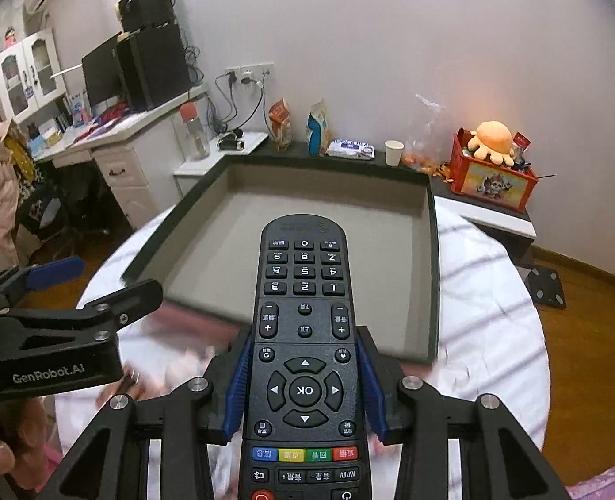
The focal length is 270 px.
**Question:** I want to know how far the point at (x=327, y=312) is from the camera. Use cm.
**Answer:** About 11.1 cm

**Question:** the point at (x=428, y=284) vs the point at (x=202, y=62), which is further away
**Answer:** The point at (x=202, y=62)

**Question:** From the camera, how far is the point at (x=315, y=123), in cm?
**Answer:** About 96.8 cm

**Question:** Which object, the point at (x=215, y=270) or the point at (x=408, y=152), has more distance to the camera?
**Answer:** The point at (x=408, y=152)

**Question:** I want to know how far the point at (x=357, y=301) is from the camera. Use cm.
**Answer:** About 24.9 cm

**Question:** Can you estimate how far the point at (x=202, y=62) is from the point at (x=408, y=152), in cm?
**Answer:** About 103.3 cm

